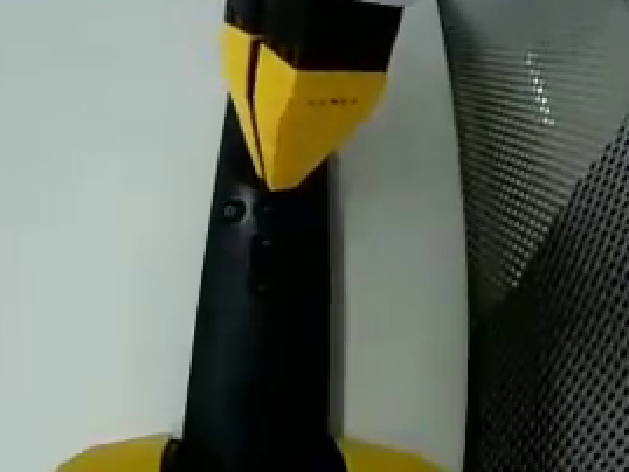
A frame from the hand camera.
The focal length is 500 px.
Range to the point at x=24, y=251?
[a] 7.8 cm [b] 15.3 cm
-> [b] 15.3 cm
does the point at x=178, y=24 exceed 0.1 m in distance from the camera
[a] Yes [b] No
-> [a] Yes
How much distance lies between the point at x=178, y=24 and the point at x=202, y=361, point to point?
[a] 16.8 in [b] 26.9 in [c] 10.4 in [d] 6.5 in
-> [d] 6.5 in
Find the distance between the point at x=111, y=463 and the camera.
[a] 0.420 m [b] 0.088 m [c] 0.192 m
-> [b] 0.088 m
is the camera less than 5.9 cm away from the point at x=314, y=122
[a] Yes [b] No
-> [b] No
